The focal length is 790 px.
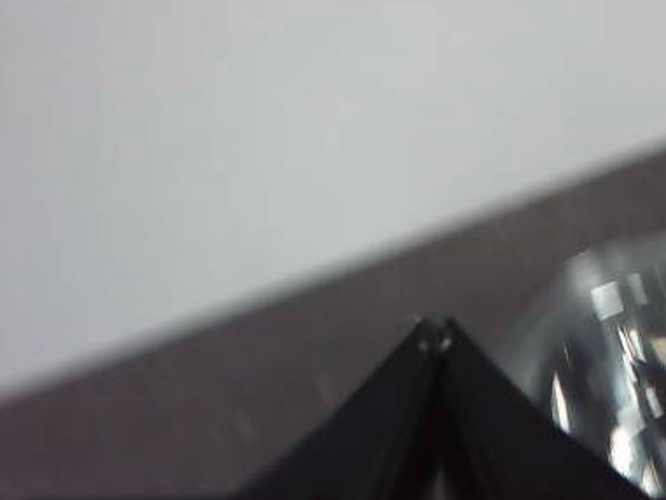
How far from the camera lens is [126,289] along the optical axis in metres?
0.778

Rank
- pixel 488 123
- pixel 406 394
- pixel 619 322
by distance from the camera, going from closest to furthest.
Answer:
pixel 406 394, pixel 619 322, pixel 488 123

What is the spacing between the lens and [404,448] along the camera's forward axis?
0.095 metres

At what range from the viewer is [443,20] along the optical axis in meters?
0.727

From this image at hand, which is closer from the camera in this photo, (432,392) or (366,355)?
(432,392)

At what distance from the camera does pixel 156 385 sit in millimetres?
719

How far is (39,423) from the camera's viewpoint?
2.361 ft

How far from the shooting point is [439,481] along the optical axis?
0.421 feet

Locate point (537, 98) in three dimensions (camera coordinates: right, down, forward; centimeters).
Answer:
(20.9, -15.5, 78.9)

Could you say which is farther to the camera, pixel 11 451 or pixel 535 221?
pixel 535 221

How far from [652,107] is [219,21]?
1.548 ft

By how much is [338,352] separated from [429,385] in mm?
574

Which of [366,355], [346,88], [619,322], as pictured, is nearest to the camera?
[619,322]

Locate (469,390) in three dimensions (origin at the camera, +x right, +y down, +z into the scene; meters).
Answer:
(0.018, 0.018, 0.103)

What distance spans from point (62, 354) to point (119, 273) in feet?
0.308

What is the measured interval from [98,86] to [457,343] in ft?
2.033

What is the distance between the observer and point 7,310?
0.758m

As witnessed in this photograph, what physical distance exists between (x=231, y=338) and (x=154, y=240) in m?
0.115

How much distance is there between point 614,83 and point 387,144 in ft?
0.841

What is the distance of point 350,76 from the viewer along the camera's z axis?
2.401 feet

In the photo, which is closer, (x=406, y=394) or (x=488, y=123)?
(x=406, y=394)

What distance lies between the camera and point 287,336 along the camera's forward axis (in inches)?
28.57

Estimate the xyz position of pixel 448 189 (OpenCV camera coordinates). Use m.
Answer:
(0.119, -0.062, 0.815)
